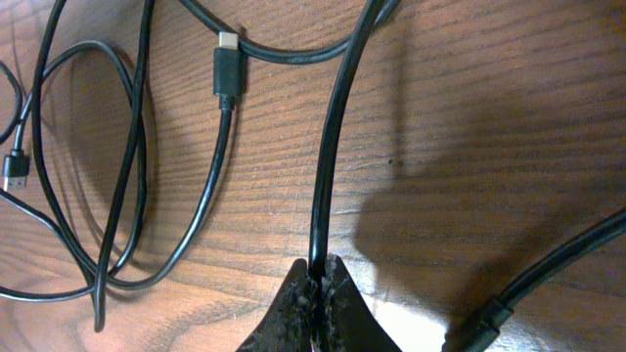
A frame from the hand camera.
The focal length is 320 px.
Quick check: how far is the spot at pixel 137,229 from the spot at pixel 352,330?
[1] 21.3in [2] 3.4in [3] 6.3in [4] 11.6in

3

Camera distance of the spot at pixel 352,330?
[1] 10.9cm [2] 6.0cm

2

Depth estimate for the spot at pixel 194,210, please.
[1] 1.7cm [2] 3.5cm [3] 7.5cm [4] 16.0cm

4

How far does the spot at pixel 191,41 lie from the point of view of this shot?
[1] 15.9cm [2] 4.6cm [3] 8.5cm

1

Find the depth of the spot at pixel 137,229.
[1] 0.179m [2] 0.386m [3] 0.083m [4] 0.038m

1

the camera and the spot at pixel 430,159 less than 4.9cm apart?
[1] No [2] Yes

1

